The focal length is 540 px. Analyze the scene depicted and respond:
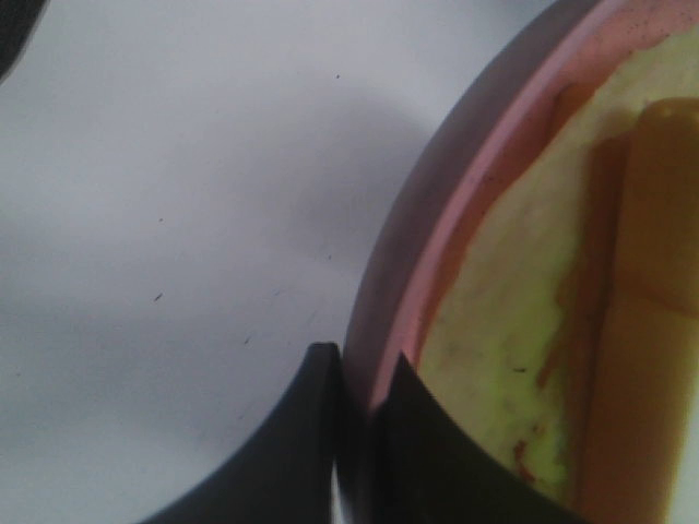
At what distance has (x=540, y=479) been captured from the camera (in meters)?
0.149

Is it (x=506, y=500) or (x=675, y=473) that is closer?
(x=506, y=500)

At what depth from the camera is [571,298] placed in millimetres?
141

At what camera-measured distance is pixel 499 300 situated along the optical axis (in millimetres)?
138

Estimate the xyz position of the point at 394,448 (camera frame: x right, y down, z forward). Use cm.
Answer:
(0.6, 2.9, 7.8)

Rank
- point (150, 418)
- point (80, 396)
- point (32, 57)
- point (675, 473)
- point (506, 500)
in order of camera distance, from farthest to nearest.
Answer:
point (150, 418) > point (80, 396) > point (32, 57) > point (675, 473) > point (506, 500)

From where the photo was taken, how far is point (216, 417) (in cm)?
28.8

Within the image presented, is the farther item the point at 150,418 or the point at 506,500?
the point at 150,418

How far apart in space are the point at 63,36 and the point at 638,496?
231 mm

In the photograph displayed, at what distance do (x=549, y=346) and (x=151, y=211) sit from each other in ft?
0.564

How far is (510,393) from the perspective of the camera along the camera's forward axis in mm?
146

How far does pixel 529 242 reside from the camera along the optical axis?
136 mm

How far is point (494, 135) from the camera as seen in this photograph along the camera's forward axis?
9.6 cm

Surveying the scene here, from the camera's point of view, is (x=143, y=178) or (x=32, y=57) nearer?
(x=32, y=57)

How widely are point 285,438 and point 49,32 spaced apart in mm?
188

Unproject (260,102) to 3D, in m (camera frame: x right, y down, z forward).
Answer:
(-0.041, -0.063, 0.249)

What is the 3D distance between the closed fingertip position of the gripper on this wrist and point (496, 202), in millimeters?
55

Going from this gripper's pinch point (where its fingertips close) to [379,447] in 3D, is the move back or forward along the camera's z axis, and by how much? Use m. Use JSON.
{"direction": "back", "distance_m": 0.032}

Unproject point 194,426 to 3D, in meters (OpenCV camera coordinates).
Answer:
(-0.079, 0.095, 0.282)

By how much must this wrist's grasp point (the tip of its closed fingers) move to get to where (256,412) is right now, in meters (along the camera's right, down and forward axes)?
(-0.051, 0.063, 0.180)

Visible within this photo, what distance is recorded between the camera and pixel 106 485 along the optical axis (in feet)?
0.871

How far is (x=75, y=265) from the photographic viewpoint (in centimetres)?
22.8

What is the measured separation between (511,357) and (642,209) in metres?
0.048

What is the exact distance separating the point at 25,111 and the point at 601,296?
0.203m

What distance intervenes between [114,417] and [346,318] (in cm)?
12.8

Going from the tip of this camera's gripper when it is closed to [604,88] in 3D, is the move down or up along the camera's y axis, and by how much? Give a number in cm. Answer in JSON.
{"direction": "up", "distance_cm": 6.6}

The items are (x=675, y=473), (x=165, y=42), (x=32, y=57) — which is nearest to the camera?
(x=675, y=473)
